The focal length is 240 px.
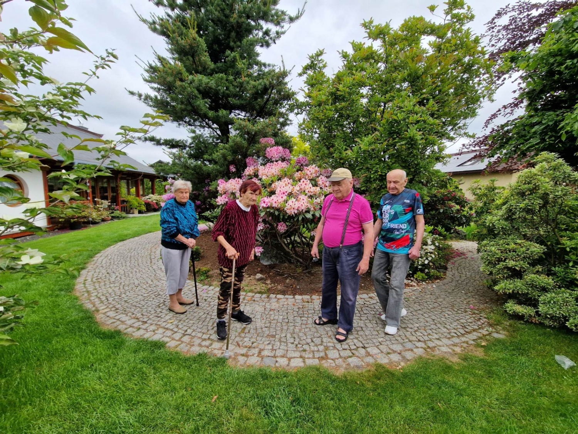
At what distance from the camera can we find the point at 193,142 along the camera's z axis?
251 inches

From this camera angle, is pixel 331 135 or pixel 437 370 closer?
pixel 437 370

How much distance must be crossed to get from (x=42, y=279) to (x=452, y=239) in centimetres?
1160

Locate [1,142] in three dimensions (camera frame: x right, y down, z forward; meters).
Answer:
(-1.31, -0.34, 1.08)

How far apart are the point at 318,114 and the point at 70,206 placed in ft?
13.6

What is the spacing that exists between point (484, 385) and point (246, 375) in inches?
87.1

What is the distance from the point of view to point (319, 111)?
15.1 feet

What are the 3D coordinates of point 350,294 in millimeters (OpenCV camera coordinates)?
(713, 903, 2744)

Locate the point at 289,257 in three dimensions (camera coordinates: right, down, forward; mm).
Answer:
(12, 846, 4945)

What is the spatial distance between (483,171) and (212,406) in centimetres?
682

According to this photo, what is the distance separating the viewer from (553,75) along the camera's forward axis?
371 cm

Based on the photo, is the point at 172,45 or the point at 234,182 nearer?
the point at 234,182

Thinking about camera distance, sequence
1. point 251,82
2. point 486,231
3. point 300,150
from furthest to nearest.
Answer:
1. point 300,150
2. point 251,82
3. point 486,231

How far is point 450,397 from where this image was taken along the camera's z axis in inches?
80.7

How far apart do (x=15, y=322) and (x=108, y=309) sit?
8.34 ft

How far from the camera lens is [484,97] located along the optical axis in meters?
4.73

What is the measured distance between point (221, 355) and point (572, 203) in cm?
469

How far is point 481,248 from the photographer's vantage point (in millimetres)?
3891

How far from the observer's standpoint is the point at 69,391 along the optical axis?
2045mm

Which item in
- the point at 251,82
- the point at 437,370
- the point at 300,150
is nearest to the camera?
the point at 437,370

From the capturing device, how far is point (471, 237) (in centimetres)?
478

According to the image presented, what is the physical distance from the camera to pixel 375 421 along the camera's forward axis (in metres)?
1.85

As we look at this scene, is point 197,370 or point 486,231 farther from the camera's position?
point 486,231
